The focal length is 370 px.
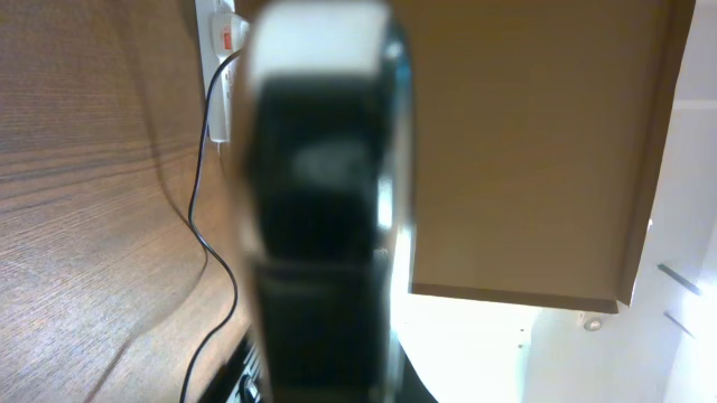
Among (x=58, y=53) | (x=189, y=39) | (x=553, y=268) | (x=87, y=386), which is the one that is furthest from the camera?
(x=553, y=268)

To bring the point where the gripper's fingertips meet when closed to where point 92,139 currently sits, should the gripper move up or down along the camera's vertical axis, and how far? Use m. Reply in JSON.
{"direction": "up", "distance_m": 0.084}

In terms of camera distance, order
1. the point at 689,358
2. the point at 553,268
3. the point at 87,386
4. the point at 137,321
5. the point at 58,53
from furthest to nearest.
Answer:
1. the point at 689,358
2. the point at 553,268
3. the point at 137,321
4. the point at 87,386
5. the point at 58,53

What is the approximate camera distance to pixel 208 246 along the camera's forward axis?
0.47 metres

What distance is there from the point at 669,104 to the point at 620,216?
24.6 centimetres

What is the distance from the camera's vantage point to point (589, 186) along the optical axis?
79.3 cm

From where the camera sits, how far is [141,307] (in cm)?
35.1

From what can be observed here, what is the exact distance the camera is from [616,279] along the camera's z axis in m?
0.84

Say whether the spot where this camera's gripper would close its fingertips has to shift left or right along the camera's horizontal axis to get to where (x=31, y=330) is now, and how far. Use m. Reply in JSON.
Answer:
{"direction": "left", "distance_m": 0.222}

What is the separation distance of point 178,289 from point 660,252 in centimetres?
283.9

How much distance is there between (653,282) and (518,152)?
2394 millimetres

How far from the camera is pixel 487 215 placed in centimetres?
84.6

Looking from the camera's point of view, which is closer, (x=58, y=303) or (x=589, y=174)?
(x=58, y=303)

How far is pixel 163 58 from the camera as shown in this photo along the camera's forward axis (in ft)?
1.22

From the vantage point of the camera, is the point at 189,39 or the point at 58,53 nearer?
the point at 58,53

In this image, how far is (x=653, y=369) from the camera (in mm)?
2586

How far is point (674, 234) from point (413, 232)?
2.26 metres

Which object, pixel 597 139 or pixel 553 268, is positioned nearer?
pixel 597 139

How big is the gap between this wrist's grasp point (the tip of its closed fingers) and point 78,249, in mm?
283

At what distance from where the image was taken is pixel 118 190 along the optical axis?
1.037ft

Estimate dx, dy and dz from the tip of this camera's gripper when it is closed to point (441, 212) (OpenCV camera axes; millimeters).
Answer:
(197, -10, 767)

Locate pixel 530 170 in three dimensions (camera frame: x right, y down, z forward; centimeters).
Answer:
(37.9, -6.9, 80.2)

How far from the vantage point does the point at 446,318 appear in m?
2.73

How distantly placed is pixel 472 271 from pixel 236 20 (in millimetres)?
740

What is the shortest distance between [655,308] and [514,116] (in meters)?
2.56

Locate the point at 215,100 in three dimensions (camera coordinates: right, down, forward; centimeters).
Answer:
(-17.8, -12.7, 45.1)

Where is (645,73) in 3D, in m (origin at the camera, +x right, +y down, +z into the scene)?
(0.575, -0.258, 0.721)
